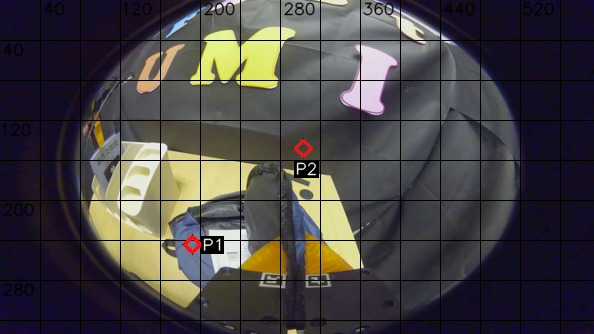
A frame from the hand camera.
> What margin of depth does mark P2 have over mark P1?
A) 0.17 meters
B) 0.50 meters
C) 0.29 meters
C
